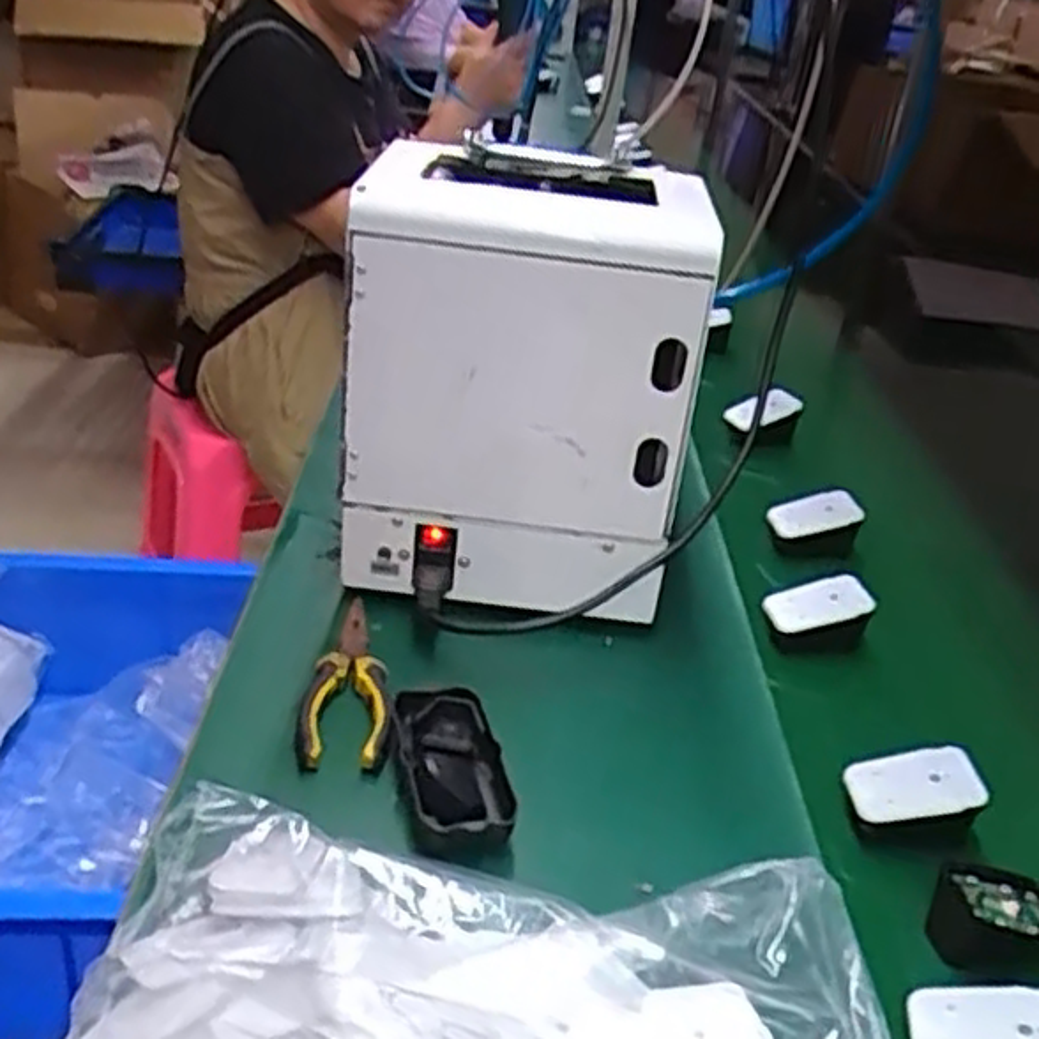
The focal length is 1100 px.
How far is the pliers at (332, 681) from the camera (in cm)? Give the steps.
Opposite edges: (359, 598), (303, 771)
Physical span across the view ≈ 11.0 cm
Apparent span = √((359 - 303)² + (771 - 598)²) = 182 px
Distance = focal length × physical span / apparent span = 1100 × 11.0 / 182 = 66.5 cm
